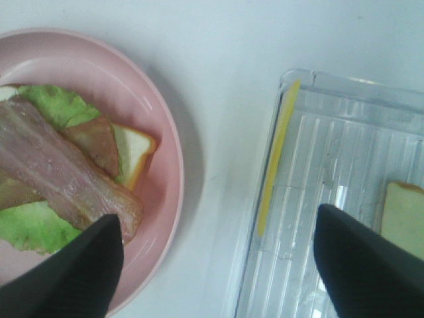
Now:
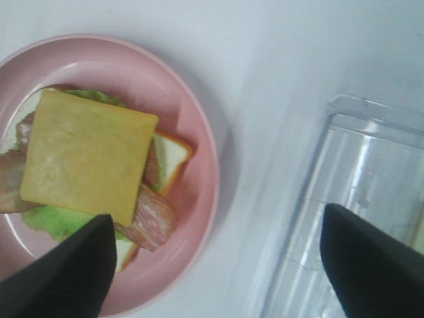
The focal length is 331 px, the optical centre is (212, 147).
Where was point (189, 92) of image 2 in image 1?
[148, 80]
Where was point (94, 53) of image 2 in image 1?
[49, 50]
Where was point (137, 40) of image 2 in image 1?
[94, 37]
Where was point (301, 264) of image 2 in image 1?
[275, 254]
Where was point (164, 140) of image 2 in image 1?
[125, 131]
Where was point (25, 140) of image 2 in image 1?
out of view
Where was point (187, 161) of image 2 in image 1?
[151, 154]
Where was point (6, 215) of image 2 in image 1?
out of view
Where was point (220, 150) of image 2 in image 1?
[185, 142]
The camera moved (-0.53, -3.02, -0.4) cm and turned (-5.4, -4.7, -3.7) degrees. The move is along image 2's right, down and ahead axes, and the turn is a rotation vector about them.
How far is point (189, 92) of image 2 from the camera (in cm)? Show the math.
In image 1: (148, 80)
Lens distortion: small
Without the rotation = (148, 80) rotated by (5.4, 4.7, 3.7) degrees = (180, 45)
Shift in y = 45 - 92 = -47 px
Pixels from centre = 45 - 147 = -102 px
Depth = (focal length * move down - pixels from centre * move ahead) / shift = (331 * (-3.02) - (-102) * (-0.4)) / (-47) = (-999.62 - 40.8) / (-47) = -1040.42 / (-47) = 22.1 cm
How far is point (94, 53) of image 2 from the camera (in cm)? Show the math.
In image 1: (49, 50)
Lens distortion: small
Without the rotation = (49, 50) rotated by (5.4, 4.7, 3.7) degrees = (84, 10)
Shift in y = 10 - 53 = -43 px
Pixels from centre = 10 - 147 = -137 px
Depth = (focal length * move down - pixels from centre * move ahead) / shift = (331 * (-3.02) - (-137) * (-0.4)) / (-43) = (-999.62 - 54.8) / (-43) = -1054.42 / (-43) = 24.5 cm
